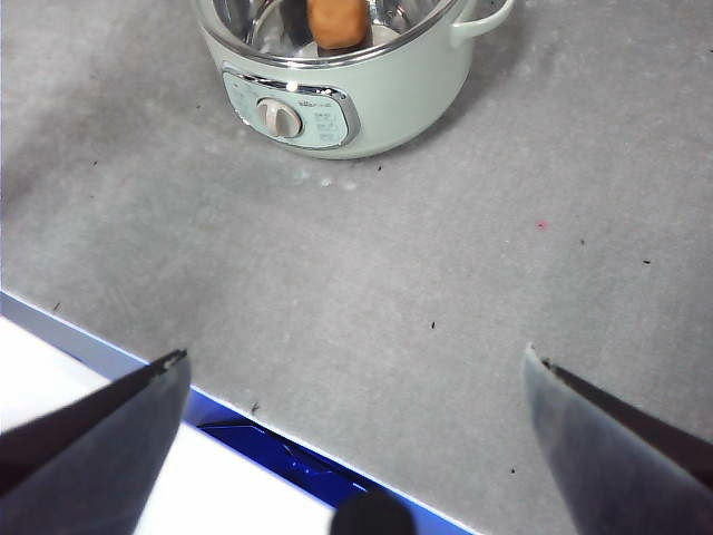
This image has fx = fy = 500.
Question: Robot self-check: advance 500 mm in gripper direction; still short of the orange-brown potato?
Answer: no

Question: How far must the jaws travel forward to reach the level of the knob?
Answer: about 314 mm

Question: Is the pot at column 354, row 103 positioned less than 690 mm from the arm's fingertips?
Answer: yes

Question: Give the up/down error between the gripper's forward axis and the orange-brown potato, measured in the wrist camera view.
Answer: up 112 mm

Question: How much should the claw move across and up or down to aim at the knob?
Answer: left 67 mm / up 32 mm

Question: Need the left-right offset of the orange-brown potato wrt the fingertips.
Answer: left 23 mm

